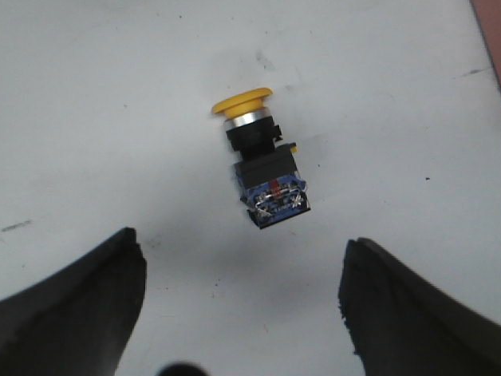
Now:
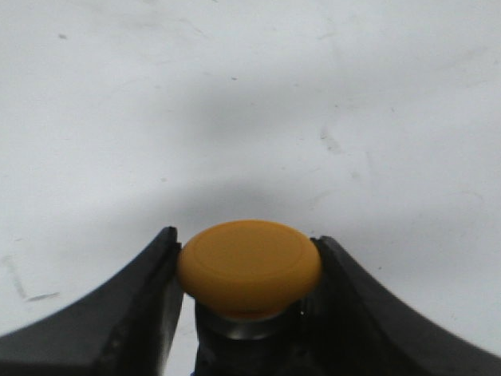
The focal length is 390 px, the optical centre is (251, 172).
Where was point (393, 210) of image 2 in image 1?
[324, 114]
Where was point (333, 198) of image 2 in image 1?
[274, 109]
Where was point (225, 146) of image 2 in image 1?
[175, 71]
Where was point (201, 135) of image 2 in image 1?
[153, 63]
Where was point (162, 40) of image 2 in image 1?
out of view
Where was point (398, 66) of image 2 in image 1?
out of view
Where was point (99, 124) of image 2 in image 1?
[59, 60]
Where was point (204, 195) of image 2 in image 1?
[161, 116]
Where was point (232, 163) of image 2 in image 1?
[183, 86]
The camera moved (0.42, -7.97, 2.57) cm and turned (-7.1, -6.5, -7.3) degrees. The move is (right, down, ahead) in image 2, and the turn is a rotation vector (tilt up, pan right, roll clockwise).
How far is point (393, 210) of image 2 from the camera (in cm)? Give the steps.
In image 1: (324, 114)
Lens distortion: small
Without the rotation = (324, 114) rotated by (7.1, 6.5, 7.3) degrees = (384, 74)
Shift in y = 74 − 210 = -136 px
Pixels from centre = 74 − 172 = -98 px
Depth = (focal length × move down − pixels from centre × move ahead) ÷ shift = (390 × (-7.97) − (-98) × 2.57) ÷ (-136) = (-3108.3 − (-251.86)) ÷ (-136) = -2856.44 ÷ (-136) = 21.0 cm
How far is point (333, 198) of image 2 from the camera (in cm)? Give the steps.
In image 1: (274, 109)
Lens distortion: small
Without the rotation = (274, 109) rotated by (7.1, 6.5, 7.3) degrees = (331, 63)
Shift in y = 63 − 198 = -135 px
Pixels from centre = 63 − 172 = -109 px
Depth = (focal length × move down − pixels from centre × move ahead) ÷ shift = (390 × (-7.97) − (-109) × 2.57) ÷ (-135) = (-3108.3 − (-280.13)) ÷ (-135) = -2828.17 ÷ (-135) = 20.9 cm
